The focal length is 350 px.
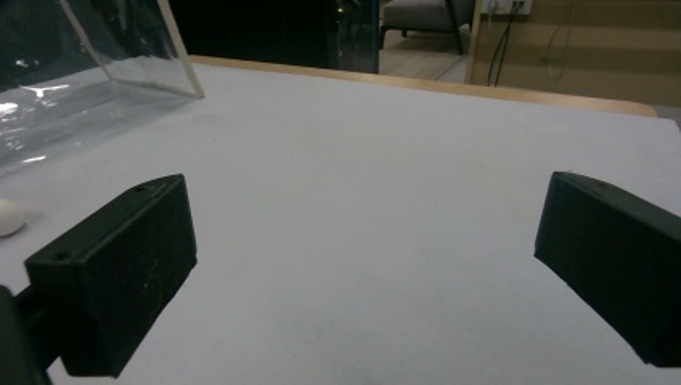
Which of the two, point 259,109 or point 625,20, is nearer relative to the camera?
point 259,109

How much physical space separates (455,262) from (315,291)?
7.9 centimetres

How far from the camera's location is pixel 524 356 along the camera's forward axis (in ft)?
0.482

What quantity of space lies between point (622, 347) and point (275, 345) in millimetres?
150

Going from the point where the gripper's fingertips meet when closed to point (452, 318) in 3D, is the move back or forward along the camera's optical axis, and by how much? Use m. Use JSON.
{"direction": "forward", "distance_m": 0.053}

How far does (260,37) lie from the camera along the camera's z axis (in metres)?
1.498

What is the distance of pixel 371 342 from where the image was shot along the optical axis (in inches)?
6.22

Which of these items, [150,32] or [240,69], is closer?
[150,32]

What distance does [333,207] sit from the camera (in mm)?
243

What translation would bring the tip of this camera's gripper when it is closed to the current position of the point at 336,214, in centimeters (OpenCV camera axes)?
(-1.1, 0.8, 12.5)

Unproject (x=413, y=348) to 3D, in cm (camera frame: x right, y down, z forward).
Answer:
(3.3, 7.0, 15.4)

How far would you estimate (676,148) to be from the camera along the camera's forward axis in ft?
0.903

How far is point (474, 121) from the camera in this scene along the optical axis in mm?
343

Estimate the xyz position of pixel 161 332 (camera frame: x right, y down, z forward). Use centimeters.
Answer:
(-8.7, 6.9, 16.9)

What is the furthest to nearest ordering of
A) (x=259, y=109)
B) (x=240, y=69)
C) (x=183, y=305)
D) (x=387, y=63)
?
1. (x=387, y=63)
2. (x=240, y=69)
3. (x=259, y=109)
4. (x=183, y=305)

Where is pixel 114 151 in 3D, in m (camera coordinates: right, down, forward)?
(-0.218, -0.039, 0.336)

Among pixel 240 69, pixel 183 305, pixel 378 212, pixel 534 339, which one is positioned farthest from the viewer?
pixel 240 69

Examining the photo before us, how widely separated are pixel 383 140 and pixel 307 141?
7.0 centimetres

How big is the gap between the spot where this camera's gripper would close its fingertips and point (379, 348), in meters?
0.077

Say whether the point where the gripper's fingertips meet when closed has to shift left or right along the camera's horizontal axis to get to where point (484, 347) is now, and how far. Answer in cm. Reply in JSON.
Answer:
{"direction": "right", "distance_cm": 5.5}

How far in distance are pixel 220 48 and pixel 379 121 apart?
4.562 ft

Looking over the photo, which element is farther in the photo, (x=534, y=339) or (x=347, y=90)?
(x=347, y=90)

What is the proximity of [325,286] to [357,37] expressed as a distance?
1.945 metres

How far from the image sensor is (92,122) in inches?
15.79

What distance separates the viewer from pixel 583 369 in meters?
0.141

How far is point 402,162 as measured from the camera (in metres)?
0.286

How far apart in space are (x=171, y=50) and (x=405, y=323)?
41.4 centimetres
